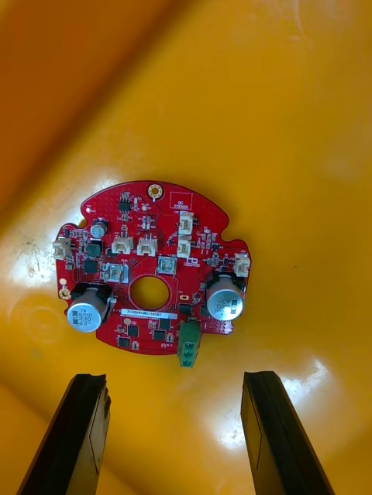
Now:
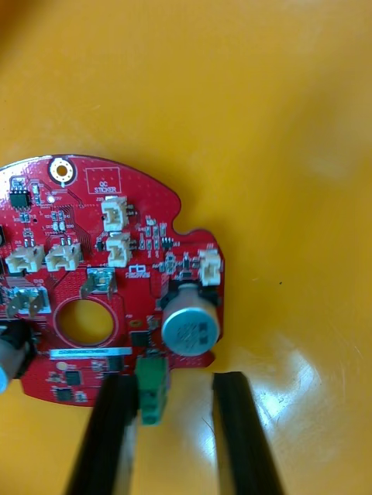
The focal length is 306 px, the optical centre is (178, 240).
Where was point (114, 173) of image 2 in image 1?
[188, 197]
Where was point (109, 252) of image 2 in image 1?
[178, 247]
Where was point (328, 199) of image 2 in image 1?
[329, 211]
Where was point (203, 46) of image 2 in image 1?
[243, 107]
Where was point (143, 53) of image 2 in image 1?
[203, 112]
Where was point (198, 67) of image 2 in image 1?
[240, 121]
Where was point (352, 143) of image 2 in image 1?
[346, 171]
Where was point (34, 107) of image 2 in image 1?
[128, 148]
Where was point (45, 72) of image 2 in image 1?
[136, 125]
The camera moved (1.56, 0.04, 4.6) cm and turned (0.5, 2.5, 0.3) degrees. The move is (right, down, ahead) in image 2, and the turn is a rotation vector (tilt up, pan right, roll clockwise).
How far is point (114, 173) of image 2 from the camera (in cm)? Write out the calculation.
Same point in image 1: (188, 197)
Lens distortion: small
Corrected for the turn = (188, 197) rotated by (-0.5, -2.5, -0.3) degrees = (174, 200)
Parallax in x = 174 − 114 = 60 px
Pixels from centre = 174 − 178 = -4 px
Depth = (focal length × move right − pixels from centre × move ahead) ÷ parallax = (306 × 1.56 − (-4) × 4.6) ÷ 60 = (477.36 − (-18.4)) ÷ 60 = 495.76 ÷ 60 = 8.3 cm
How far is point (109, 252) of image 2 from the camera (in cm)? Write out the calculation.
Same point in image 1: (178, 247)
Lens distortion: small
Corrected for the turn = (178, 247) rotated by (-0.5, -2.5, -0.3) degrees = (165, 250)
Parallax in x = 165 − 109 = 56 px
Pixels from centre = 165 − 178 = -13 px
Depth = (focal length × move right − pixels from centre × move ahead) ÷ parallax = (306 × 1.56 − (-13) × 4.6) ÷ 56 = (477.36 − (-59.8)) ÷ 56 = 537.16 ÷ 56 = 9.6 cm
